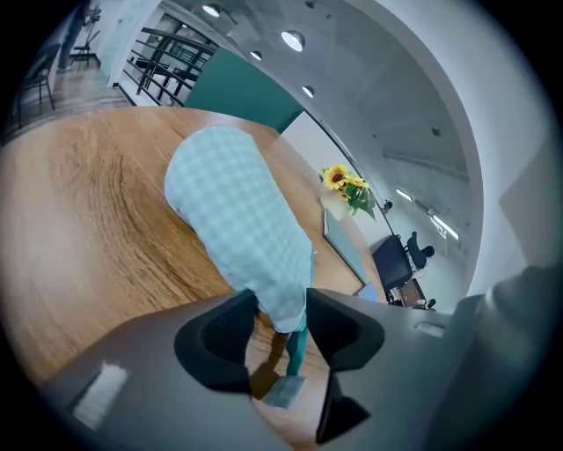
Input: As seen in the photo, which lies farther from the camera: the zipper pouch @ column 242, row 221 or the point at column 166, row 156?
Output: the point at column 166, row 156
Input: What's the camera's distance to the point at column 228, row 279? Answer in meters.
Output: 0.106 m
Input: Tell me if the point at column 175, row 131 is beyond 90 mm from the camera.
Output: yep
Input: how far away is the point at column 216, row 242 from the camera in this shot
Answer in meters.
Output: 0.082 m
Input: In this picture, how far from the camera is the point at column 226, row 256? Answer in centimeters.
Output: 8.5 cm
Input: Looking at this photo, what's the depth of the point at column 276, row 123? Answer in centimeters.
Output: 69.4 cm
